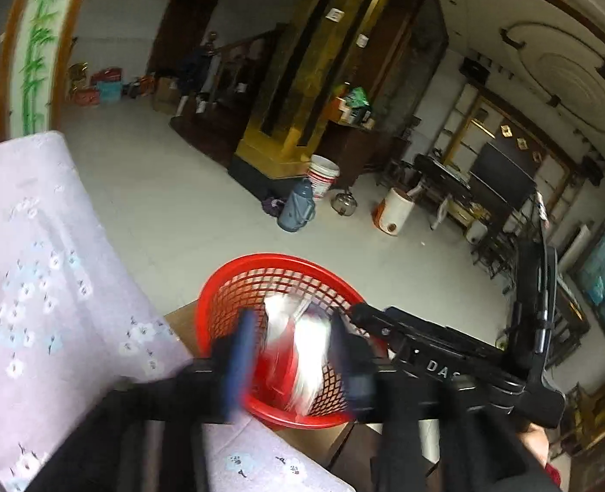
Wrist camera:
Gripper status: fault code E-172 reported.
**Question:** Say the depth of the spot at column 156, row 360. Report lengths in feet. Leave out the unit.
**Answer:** 0.6

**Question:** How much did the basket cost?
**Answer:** Can't tell from the photo.

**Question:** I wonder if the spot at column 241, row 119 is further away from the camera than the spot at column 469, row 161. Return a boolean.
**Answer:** False

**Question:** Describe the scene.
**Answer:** A tilted view shows a large indoor room with a pale tiled floor, a gold-coloured pillar and a staircase. In front, a red plastic basket with red and white items inside sits beside a surface covered in pale floral fabric. Black gripper parts are visible along the bottom and right of the view.

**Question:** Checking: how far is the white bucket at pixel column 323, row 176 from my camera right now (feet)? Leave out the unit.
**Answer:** 7.4

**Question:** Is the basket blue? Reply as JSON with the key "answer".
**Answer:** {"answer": "no"}

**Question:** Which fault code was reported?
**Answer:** The reported fault code is E-172.

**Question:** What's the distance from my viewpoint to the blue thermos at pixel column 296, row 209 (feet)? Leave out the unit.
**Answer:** 5.8

